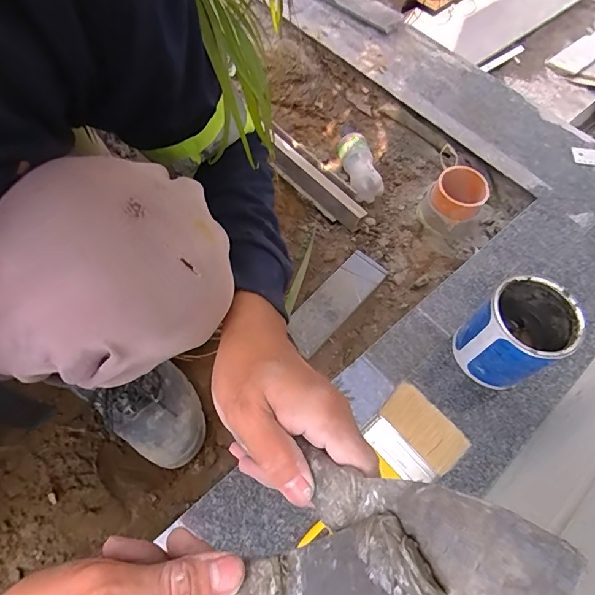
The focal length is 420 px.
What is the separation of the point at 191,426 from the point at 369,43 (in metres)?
0.853

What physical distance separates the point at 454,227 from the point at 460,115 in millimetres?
261

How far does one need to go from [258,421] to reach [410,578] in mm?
102

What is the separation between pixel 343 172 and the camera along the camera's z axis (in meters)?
0.862

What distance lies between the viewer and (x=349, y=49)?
88.5 cm

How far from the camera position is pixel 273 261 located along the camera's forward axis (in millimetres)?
323

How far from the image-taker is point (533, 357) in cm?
45.3

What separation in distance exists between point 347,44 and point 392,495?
930 mm

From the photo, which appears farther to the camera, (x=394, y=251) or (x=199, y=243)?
(x=394, y=251)

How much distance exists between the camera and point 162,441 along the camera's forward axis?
54.8 cm

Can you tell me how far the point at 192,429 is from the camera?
571 millimetres

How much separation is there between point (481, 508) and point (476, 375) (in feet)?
1.261

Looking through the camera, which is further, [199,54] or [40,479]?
[40,479]

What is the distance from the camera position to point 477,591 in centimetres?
17.5

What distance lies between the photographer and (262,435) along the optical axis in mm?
231

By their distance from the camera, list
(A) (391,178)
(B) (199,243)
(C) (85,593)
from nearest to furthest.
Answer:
1. (C) (85,593)
2. (B) (199,243)
3. (A) (391,178)

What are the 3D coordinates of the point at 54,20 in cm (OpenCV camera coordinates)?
(-11.5, -13.1, 20.0)

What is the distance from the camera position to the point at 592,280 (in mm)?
643

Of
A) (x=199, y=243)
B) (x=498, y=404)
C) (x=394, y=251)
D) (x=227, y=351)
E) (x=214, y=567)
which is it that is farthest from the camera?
(x=394, y=251)

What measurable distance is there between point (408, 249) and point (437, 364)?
25.6 centimetres

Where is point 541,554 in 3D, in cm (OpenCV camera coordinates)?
(9.5, 10.0, 16.5)

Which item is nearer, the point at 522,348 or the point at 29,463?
the point at 522,348

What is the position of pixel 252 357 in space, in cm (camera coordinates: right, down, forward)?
(-2.7, 3.6, 25.4)
